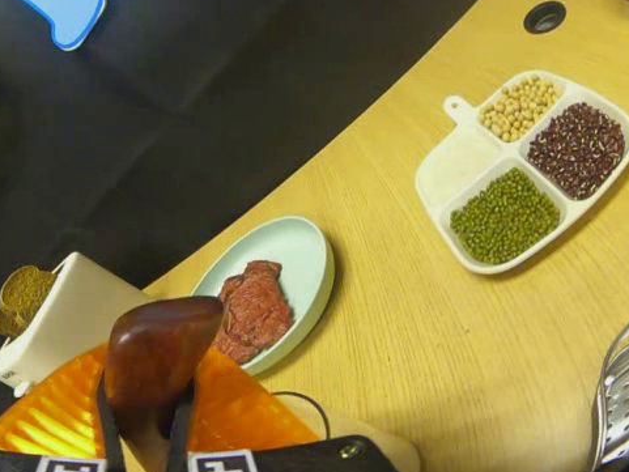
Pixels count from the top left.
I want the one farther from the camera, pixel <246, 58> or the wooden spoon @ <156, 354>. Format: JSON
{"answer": "pixel <246, 58>"}
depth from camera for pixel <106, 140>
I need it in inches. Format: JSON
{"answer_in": 20.1}
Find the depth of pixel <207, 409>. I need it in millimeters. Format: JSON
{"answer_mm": 102}
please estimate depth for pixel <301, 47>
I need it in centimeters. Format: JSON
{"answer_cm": 45.4}
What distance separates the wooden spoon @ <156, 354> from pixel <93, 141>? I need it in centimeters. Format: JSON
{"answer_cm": 52.7}
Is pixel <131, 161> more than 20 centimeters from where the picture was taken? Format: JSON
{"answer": true}
